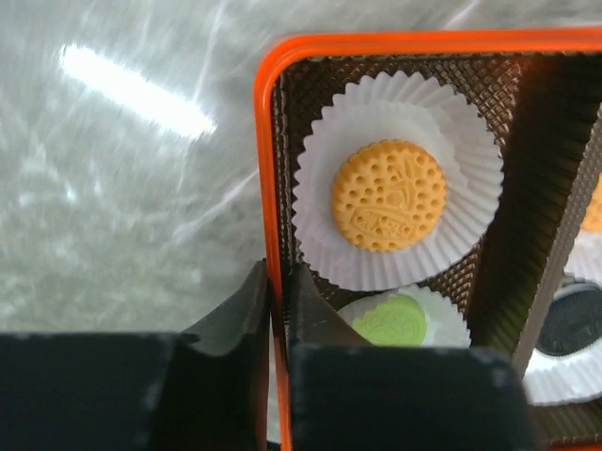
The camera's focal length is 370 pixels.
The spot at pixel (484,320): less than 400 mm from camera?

yep

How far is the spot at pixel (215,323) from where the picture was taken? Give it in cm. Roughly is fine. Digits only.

8

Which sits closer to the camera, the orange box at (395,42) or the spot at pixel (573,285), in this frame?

orange box at (395,42)

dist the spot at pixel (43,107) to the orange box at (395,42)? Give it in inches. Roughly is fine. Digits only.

5

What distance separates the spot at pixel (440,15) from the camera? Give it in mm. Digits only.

134

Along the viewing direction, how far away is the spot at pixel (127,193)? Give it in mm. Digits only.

156

